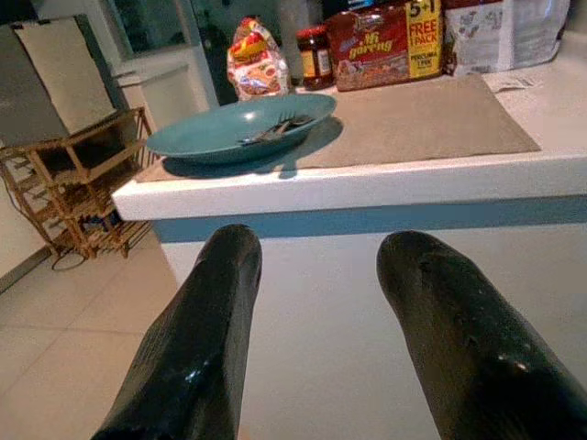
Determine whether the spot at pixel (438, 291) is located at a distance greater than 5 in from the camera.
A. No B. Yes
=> A.
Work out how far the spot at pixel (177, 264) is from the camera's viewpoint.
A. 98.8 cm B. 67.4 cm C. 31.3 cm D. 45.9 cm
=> D.
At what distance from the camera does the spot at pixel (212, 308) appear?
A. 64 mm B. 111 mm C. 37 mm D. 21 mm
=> A.
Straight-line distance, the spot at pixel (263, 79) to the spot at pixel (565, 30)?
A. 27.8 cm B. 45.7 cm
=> B.
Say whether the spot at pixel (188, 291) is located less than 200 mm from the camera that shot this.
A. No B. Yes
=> B.
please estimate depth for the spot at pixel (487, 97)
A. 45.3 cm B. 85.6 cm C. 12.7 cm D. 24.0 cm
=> A.
